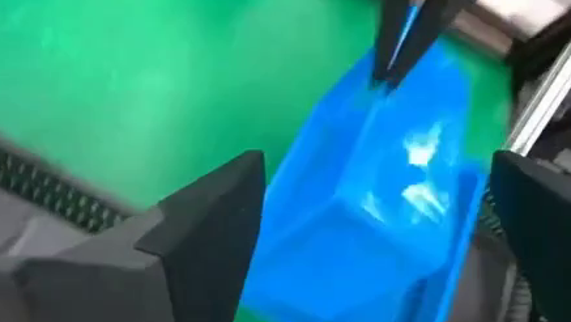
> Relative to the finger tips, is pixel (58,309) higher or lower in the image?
Lower.
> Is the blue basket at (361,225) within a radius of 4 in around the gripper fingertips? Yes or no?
Yes.
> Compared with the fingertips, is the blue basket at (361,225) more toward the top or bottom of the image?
Bottom.
